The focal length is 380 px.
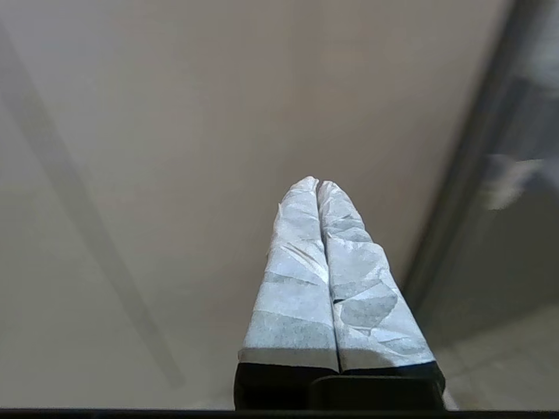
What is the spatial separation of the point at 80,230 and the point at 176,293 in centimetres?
19.2

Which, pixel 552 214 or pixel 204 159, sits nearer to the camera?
pixel 204 159

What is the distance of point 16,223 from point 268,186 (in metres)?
0.278

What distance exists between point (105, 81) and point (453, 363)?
3.493 ft

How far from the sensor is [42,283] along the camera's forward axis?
1.528 ft

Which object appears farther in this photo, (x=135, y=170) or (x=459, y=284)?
(x=459, y=284)

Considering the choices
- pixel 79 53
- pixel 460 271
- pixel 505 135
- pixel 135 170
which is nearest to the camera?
pixel 79 53

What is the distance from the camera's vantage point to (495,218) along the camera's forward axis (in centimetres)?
59.7

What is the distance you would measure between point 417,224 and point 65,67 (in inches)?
23.35

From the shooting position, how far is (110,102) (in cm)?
34.6

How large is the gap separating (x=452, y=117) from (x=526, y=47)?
11.5cm

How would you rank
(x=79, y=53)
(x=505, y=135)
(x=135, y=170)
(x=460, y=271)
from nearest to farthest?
(x=79, y=53), (x=135, y=170), (x=505, y=135), (x=460, y=271)

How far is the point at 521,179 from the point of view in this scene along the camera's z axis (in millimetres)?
537

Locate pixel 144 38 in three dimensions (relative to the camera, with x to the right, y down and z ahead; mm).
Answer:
(-113, -143, 321)

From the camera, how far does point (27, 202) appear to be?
0.384m

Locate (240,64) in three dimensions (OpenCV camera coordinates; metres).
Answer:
(-0.038, -0.139, 0.366)

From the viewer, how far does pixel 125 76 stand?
0.336 m

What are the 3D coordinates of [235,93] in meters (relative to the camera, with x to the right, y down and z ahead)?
(-0.044, -0.116, 0.384)

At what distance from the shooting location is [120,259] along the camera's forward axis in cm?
48.5

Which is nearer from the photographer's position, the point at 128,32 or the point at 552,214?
the point at 128,32

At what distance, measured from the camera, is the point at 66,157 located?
1.203 ft

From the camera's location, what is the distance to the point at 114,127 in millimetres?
362

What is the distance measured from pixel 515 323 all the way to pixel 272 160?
3.352 ft
